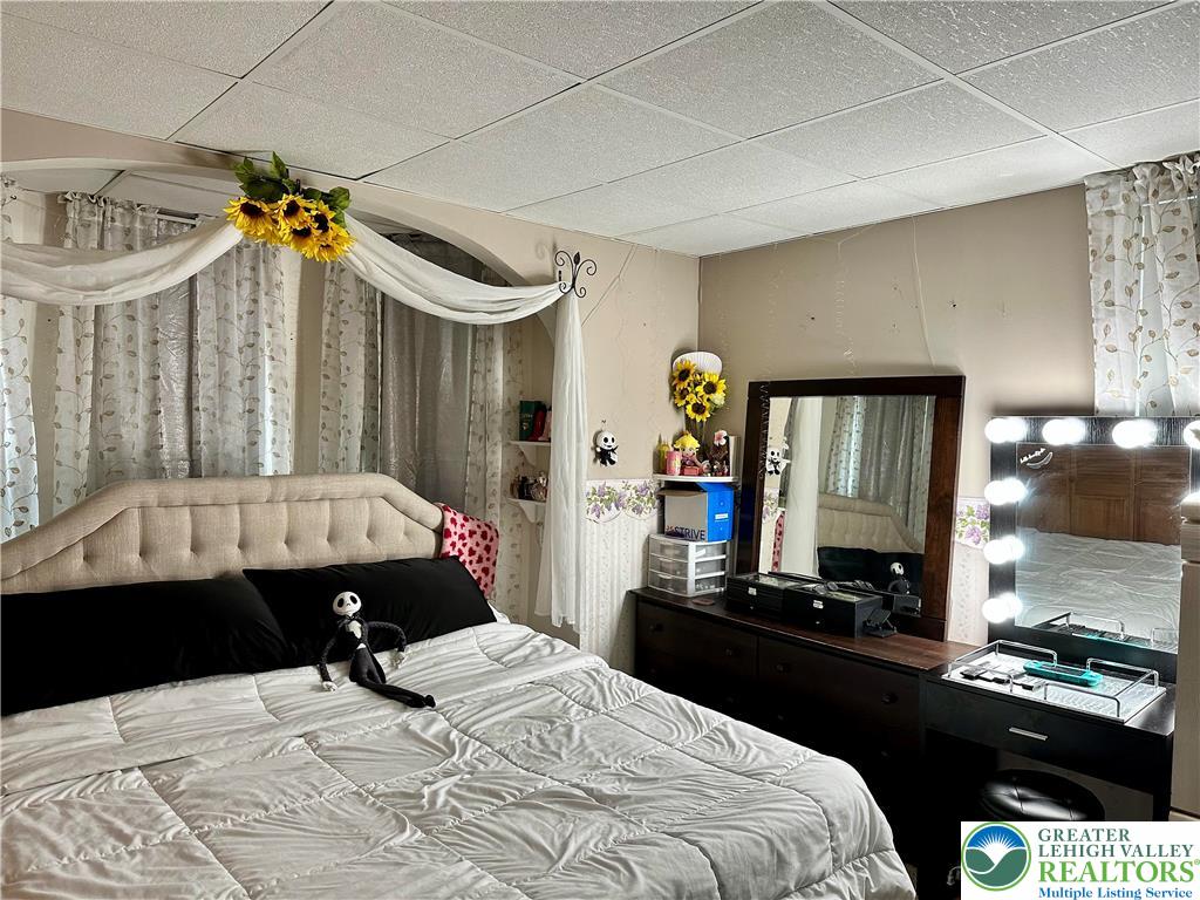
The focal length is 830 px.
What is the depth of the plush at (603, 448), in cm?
374.1
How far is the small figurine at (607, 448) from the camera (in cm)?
374.1
